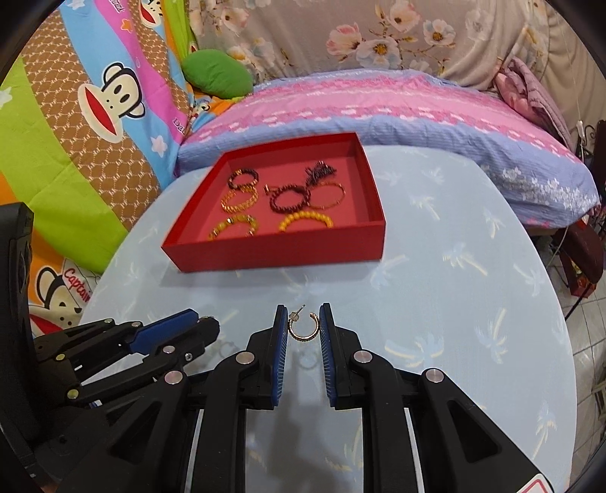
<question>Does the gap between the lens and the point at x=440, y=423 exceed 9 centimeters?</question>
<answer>No.</answer>
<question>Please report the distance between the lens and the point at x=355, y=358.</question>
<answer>Around 7.7 centimeters.</answer>
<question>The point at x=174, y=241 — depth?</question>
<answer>Around 26.0 centimeters.</answer>
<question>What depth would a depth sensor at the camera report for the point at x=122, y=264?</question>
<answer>Around 31.4 centimeters.</answer>
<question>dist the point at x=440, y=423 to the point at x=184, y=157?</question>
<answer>Around 67.0 centimeters.</answer>
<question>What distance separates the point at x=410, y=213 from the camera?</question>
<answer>Around 26.7 centimeters.</answer>
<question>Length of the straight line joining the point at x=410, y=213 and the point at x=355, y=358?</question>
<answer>Around 23.9 centimeters.</answer>
